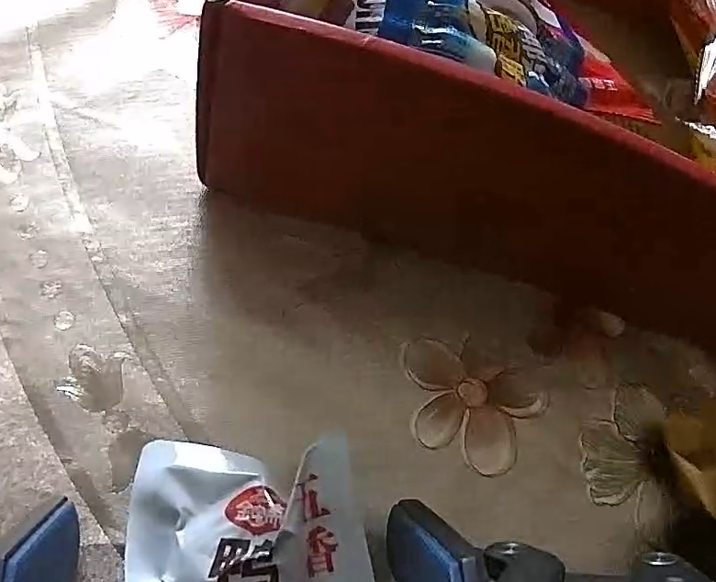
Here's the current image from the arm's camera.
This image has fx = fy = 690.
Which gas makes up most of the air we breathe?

Nitrogen

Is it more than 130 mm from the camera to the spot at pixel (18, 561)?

no

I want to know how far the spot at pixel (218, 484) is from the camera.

133 mm

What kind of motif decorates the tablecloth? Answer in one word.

Floral

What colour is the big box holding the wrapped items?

The box is dark red.

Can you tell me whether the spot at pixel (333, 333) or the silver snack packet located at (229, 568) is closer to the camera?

the silver snack packet located at (229, 568)

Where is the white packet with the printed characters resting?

It is on a surface covered with a shiny, patterned cloth.

